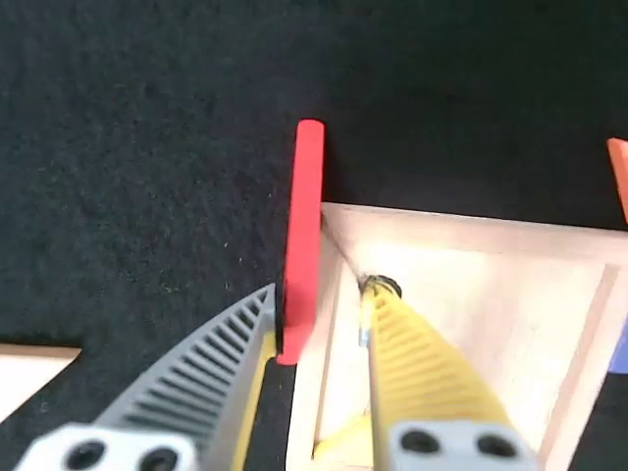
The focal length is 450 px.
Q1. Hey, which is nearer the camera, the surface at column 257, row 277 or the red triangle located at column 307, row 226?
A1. The red triangle located at column 307, row 226

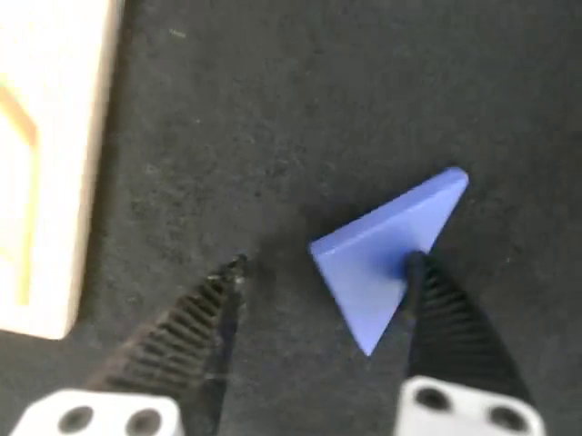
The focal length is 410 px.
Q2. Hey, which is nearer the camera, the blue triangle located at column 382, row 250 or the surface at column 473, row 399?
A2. The surface at column 473, row 399

